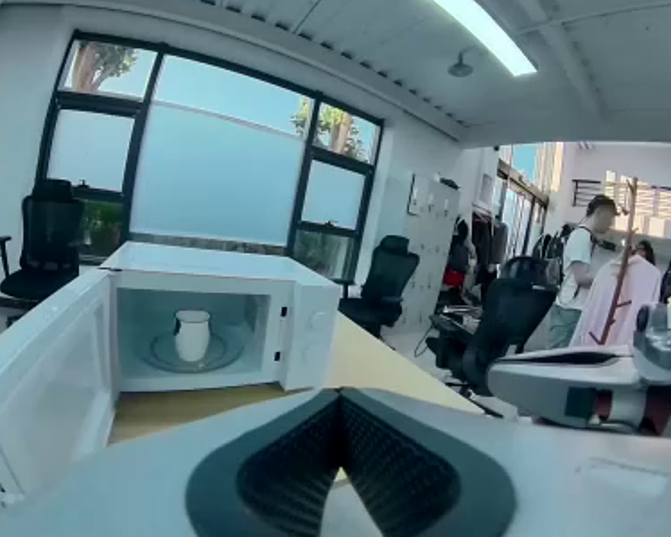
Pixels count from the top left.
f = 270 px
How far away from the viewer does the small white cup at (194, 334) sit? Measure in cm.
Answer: roughly 47.4 cm
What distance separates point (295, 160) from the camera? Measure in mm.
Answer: roughly 2468 mm
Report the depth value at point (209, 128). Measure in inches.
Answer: roughly 79.3 in
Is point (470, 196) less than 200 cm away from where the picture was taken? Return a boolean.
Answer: false
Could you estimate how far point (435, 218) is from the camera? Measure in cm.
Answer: roughly 288.7 cm
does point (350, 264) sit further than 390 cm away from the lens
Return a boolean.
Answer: false
